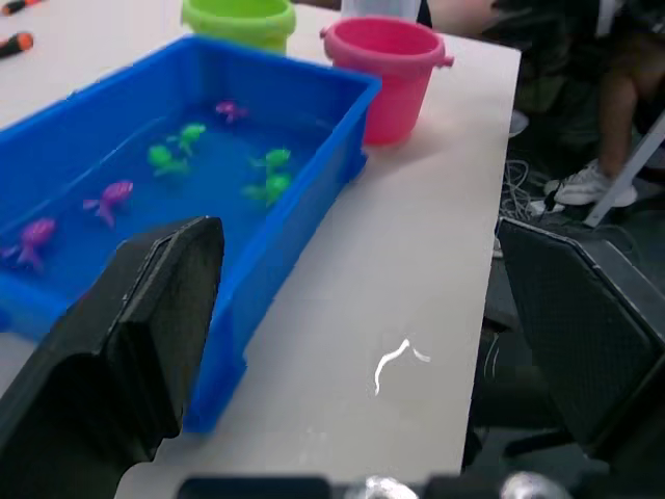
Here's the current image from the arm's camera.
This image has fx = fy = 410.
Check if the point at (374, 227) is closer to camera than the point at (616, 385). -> No
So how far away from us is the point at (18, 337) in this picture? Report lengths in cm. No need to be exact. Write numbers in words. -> Twenty-two centimetres
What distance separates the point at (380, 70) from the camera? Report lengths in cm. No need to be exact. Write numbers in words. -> Thirty-five centimetres
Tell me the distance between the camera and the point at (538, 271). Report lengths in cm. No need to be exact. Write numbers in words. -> Eight centimetres
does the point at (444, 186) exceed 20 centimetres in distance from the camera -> Yes
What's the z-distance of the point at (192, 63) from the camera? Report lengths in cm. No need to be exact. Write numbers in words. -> Thirty-six centimetres
